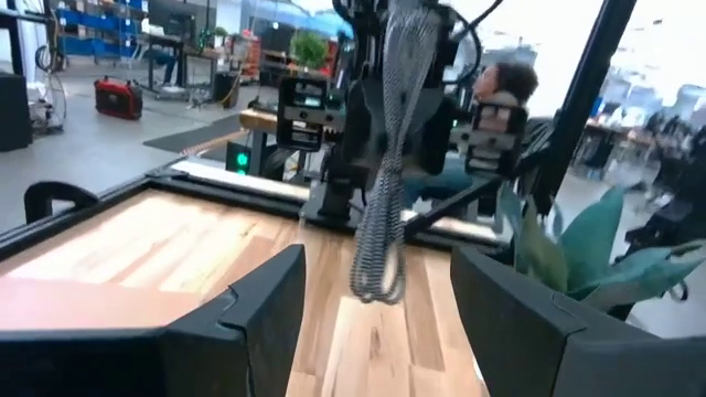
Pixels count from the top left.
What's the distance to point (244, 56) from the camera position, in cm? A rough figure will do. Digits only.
523

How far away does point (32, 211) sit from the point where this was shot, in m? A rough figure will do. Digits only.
0.55

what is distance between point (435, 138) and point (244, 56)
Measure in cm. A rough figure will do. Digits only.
565

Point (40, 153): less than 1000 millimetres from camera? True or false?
false

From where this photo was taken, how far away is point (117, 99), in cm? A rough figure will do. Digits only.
409

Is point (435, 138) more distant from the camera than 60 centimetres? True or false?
false

